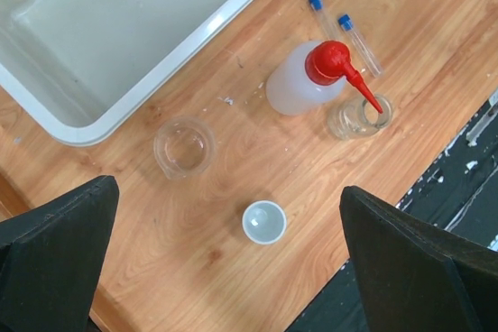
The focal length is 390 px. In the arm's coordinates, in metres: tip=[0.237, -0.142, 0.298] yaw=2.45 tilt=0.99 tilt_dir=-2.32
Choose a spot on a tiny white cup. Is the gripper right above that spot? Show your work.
Tiny white cup: at (265, 221)
Spot straight below the gripper: (206, 184)
Offset right in the picture ≈ 0.064 m
Offset up in the picture ≈ -0.037 m
Picture right, in the arm's axes = (cos(yaw), sin(yaw)) = (cos(2.45), sin(2.45)) = (-0.770, 0.638)
Picture up, in the arm's axes = (-sin(yaw), cos(yaw)) = (-0.638, -0.770)
Move = offset right × picture right + offset up × picture up = 0.064 × (-0.770, 0.638) + (-0.037) × (-0.638, -0.770) = (-0.026, 0.069) m
Goal = tip + move = (0.237, -0.142) + (-0.026, 0.069) = (0.211, -0.073) m
Distance to move = √((-0.026)² + 0.069²) = 0.074 m
Lined up (within 0.02 m)? 0.074 ≥ 0.02, so no
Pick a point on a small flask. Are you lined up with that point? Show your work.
Small flask: at (355, 121)
Spot straight below the gripper: (206, 184)
Offset right in the picture ≈ 0.155 m
Offset up in the picture ≈ 0.070 m
Picture right, in the arm's axes = (cos(yaw), sin(yaw)) = (cos(2.45), sin(2.45)) = (-0.770, 0.638)
Picture up, in the arm's axes = (-sin(yaw), cos(yaw)) = (-0.638, -0.770)
Move = offset right × picture right + offset up × picture up = 0.155 × (-0.770, 0.638) + 0.070 × (-0.638, -0.770) = (-0.164, 0.045) m
Goal = tip + move = (0.237, -0.142) + (-0.164, 0.045) = (0.073, -0.097) m
Distance to move = √((-0.164)² + 0.045²) = 0.170 m
Lined up (within 0.02 m)? 0.170 ≥ 0.02, so no
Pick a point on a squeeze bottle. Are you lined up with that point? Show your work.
Squeeze bottle: at (305, 83)
Spot straight below the gripper: (206, 184)
Offset right in the picture ≈ 0.081 m
Offset up in the picture ≈ 0.090 m
Picture right, in the arm's axes = (cos(yaw), sin(yaw)) = (cos(2.45), sin(2.45)) = (-0.770, 0.638)
Picture up, in the arm's axes = (-sin(yaw), cos(yaw)) = (-0.638, -0.770)
Move = offset right × picture right + offset up × picture up = 0.081 × (-0.770, 0.638) + 0.090 × (-0.638, -0.770) = (-0.120, -0.018) m
Goal = tip + move = (0.237, -0.142) + (-0.120, -0.018) = (0.117, -0.160) m
Distance to move = √((-0.120)² + (-0.018)²) = 0.121 m
Lined up (within 0.02 m)? 0.121 ≥ 0.02, so no
